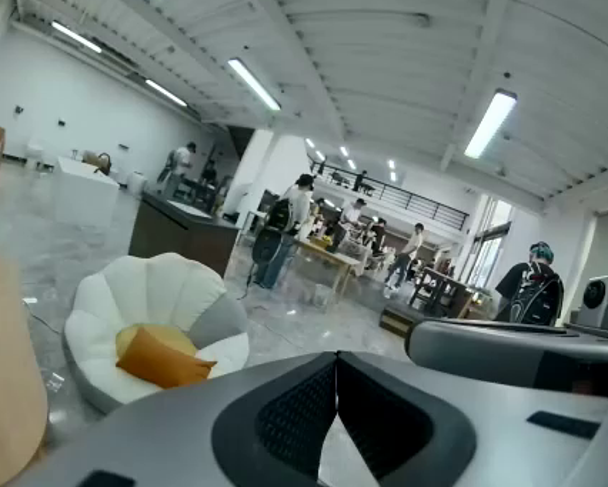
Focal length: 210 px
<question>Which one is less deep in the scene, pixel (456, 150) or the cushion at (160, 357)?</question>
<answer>cushion at (160, 357)</answer>
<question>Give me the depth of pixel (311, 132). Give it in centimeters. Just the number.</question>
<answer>413.6</answer>
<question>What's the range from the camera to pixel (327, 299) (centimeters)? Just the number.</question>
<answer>281.1</answer>
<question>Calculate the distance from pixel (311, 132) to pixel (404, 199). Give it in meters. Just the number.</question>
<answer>2.483</answer>
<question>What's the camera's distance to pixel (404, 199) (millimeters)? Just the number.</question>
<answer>4427</answer>
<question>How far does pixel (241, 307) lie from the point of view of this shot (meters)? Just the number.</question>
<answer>1.210</answer>
